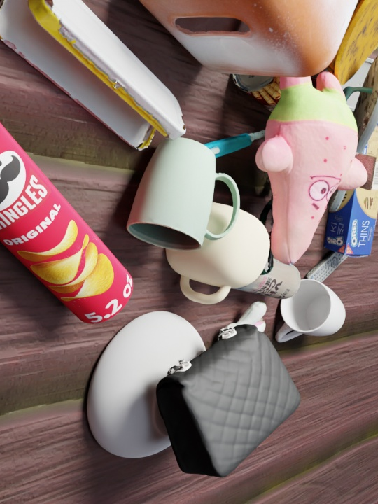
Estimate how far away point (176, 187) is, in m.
0.65
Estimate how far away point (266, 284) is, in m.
0.84
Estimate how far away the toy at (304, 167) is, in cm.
75.7
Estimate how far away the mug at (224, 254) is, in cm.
75.2
